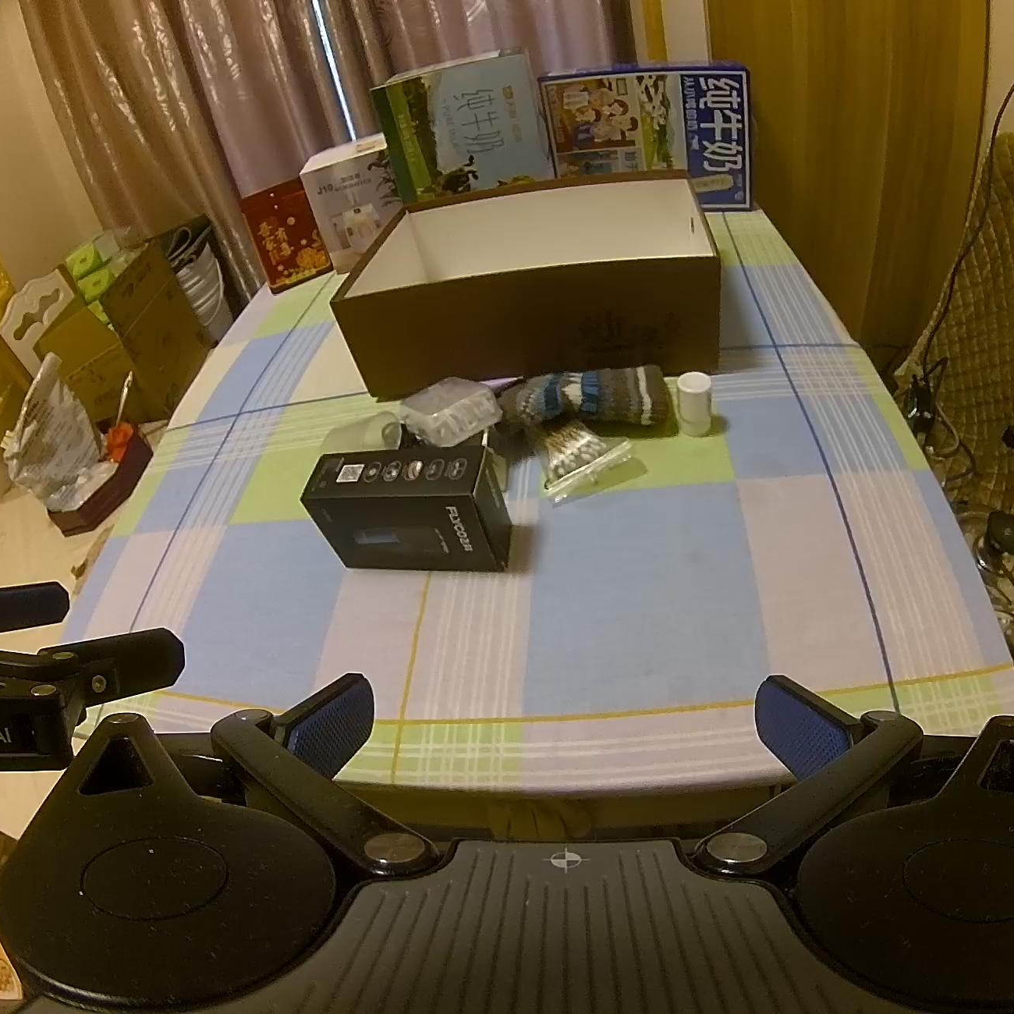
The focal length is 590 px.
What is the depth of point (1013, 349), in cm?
67.3
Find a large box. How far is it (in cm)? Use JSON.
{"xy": [551, 276], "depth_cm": 44.1}
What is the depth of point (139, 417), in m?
1.14
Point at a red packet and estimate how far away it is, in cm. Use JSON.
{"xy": [278, 216], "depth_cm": 69.2}
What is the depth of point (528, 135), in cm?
63.3
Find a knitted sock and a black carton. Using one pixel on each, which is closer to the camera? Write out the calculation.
Knitted sock: pixel (607, 395), depth ≈ 44.4 cm
Black carton: pixel (412, 508), depth ≈ 35.9 cm
Comparison: 35.9 < 44.4
Closer to the camera: black carton
